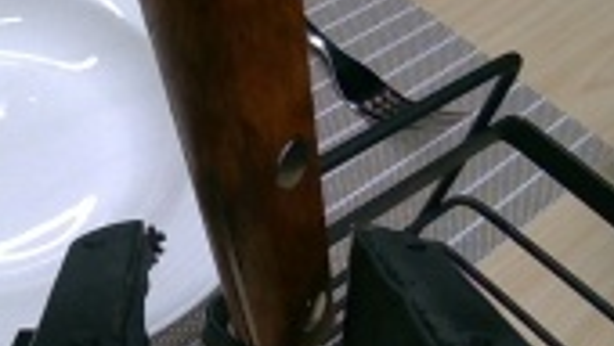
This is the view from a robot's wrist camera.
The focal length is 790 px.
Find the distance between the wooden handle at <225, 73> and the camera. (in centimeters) 6.7 centimeters
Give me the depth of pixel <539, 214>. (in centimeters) 33.1 centimeters
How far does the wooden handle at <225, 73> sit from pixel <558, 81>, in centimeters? 34.6 centimeters
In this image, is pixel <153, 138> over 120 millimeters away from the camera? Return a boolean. True
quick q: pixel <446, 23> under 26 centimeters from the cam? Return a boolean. False
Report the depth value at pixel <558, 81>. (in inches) 15.3 inches
